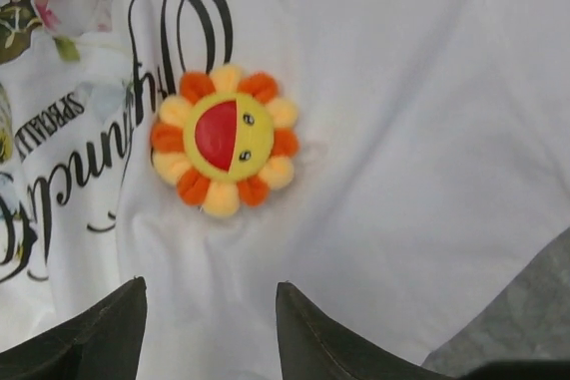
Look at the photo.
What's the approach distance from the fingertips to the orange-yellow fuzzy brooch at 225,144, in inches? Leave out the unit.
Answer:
2.9
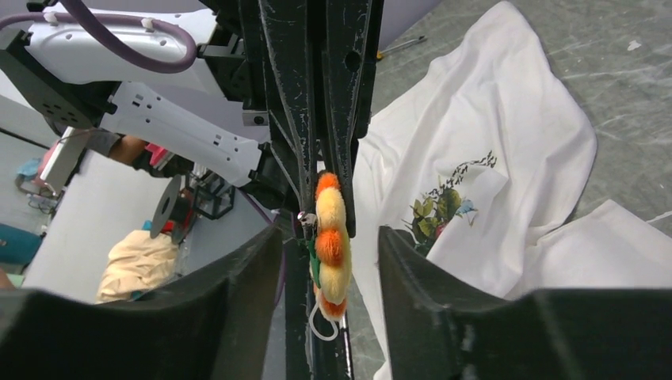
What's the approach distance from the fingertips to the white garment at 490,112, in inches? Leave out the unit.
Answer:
10.9
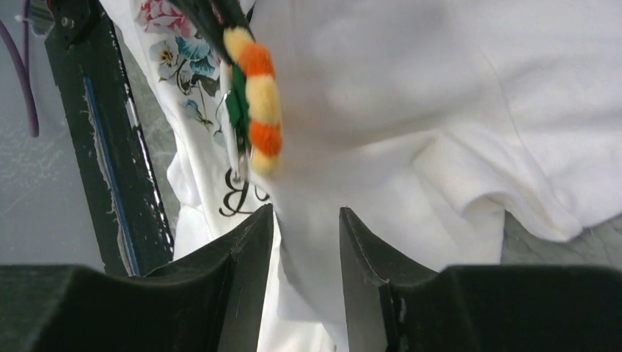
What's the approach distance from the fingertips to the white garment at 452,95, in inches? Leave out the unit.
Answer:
2.1
